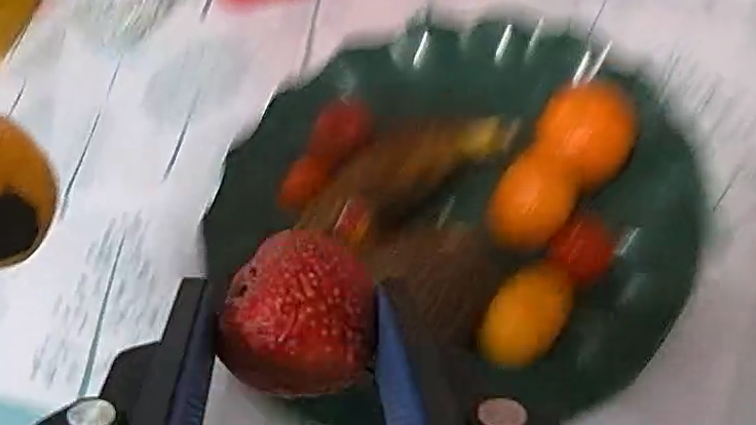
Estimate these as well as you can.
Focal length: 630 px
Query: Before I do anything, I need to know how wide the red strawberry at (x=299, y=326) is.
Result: 2.7 cm.
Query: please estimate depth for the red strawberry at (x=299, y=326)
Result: 10.3 cm.
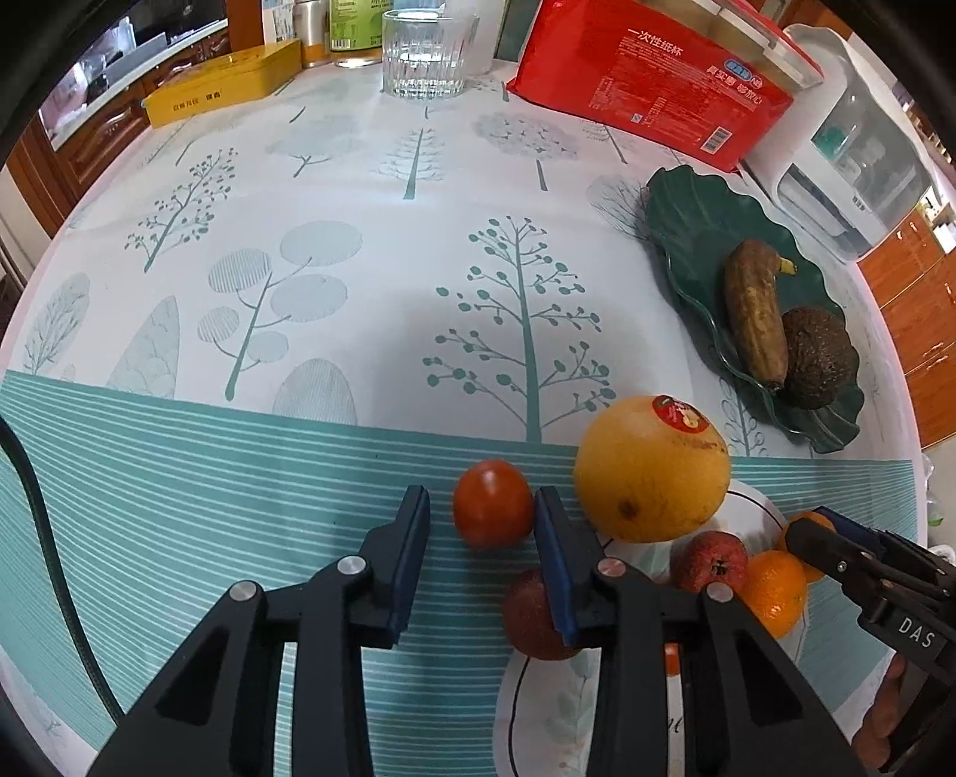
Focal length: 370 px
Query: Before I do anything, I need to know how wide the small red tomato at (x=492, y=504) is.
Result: 2.5 cm.
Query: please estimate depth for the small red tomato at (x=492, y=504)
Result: 10.8 cm.
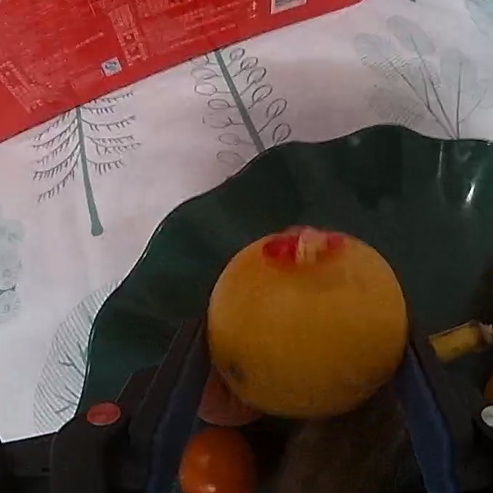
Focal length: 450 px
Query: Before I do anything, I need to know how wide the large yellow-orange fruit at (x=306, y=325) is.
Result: 4.9 cm.
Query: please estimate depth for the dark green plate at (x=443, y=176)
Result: 18.0 cm.
